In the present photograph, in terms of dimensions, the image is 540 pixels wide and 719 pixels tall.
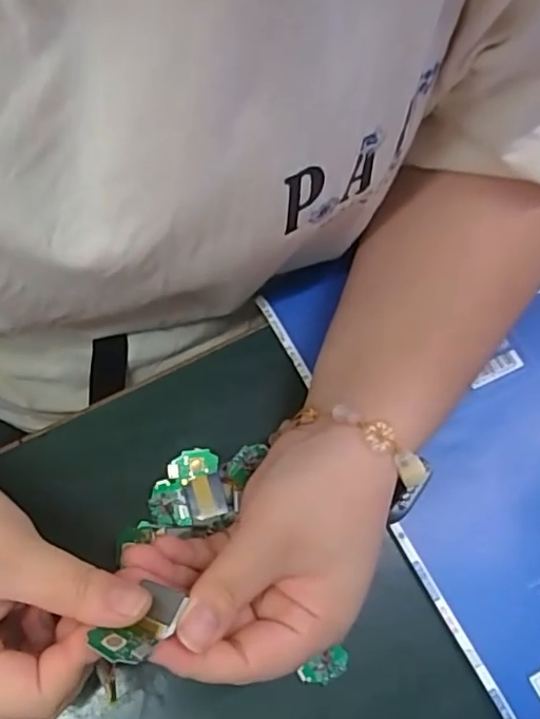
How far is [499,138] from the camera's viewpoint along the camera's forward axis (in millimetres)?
301

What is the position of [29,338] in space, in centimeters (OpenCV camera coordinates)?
(-14.8, -1.2, 37.2)

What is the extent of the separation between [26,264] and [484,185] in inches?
8.14

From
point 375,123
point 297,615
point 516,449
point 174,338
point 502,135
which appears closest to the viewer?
point 297,615

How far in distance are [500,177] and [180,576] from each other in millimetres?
228

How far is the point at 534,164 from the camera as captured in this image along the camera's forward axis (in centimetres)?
30.4

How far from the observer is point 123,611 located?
0.20m

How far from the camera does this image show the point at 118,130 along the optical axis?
23.0 cm

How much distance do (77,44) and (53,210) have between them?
0.05 m

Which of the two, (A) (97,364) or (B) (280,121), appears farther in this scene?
(A) (97,364)

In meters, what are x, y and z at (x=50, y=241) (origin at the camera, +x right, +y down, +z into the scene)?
(-0.086, -0.044, 0.243)

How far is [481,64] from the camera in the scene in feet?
0.91

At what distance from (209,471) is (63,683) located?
0.434 ft

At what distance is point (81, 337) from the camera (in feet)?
1.23

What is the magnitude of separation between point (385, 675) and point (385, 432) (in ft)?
0.42

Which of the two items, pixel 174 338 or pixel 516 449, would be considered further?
pixel 174 338

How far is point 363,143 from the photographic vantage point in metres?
0.26

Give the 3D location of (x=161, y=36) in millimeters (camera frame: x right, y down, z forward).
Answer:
(-36, -101, 215)

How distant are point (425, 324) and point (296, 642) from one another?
0.15m

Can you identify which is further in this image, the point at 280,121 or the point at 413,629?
the point at 413,629

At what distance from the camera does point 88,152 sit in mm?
233

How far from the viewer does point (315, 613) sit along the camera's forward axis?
0.760ft

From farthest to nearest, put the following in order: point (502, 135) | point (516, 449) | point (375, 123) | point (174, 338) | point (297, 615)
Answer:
point (174, 338), point (516, 449), point (502, 135), point (375, 123), point (297, 615)
